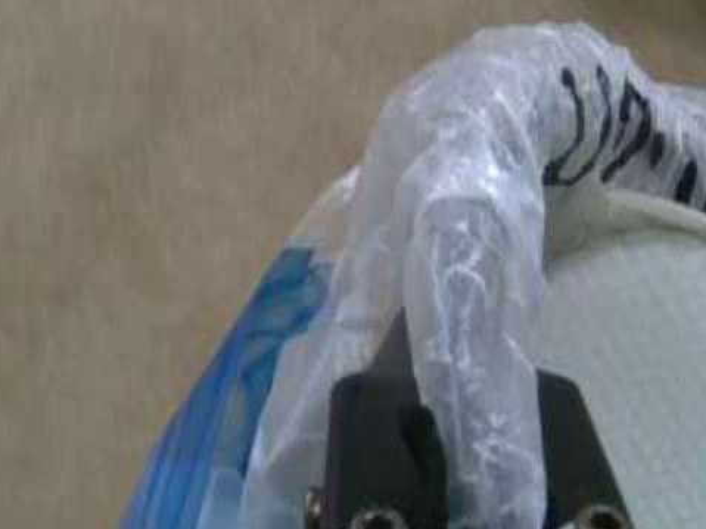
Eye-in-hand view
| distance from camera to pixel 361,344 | 4.9 inches |
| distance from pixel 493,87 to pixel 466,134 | 0.5 inches |
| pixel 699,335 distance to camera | 6.1 inches |
